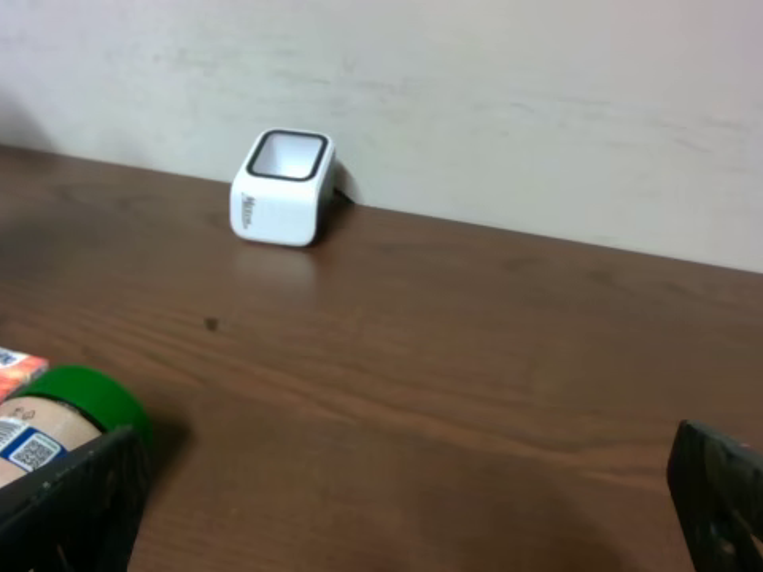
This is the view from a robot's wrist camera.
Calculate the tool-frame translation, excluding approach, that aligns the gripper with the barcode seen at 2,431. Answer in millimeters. left 168, down 74
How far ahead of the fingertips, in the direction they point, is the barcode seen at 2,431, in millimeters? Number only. 96
